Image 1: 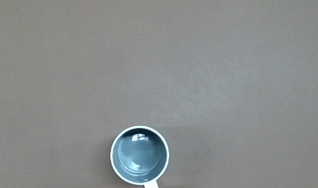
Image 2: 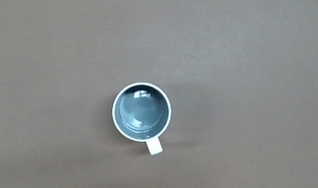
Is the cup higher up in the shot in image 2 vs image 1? Yes
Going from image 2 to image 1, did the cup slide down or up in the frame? Down
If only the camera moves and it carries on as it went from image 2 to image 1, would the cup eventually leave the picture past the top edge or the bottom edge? The bottom edge
